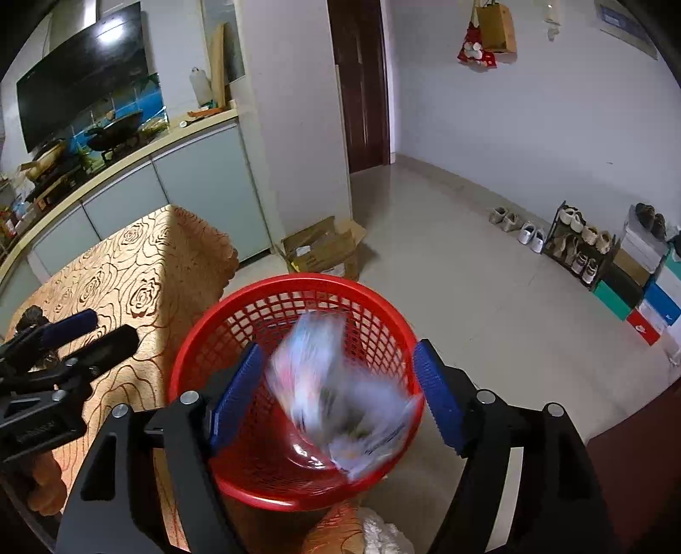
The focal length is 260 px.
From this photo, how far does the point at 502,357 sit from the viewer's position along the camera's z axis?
812 millimetres

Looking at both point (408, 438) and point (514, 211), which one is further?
point (514, 211)

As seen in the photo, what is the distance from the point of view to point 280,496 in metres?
0.120

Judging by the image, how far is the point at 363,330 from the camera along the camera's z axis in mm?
252

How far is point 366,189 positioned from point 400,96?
0.904m

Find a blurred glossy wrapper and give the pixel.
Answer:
[341, 393]

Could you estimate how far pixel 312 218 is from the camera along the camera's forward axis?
105.4 centimetres

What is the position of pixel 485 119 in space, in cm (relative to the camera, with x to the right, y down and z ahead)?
(94.9, -103.2, 126.6)

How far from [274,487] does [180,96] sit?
1.684m

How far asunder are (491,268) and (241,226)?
48.48 inches

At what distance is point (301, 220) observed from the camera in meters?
1.025

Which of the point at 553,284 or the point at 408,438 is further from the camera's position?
the point at 553,284

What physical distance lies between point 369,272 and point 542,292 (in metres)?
0.879

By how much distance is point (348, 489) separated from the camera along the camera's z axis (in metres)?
0.117

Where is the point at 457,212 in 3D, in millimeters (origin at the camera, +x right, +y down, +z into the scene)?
(758, -425, 1512)

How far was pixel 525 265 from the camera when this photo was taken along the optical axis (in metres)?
1.122

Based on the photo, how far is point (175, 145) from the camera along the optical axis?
30.63 inches

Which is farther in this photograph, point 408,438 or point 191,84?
point 191,84
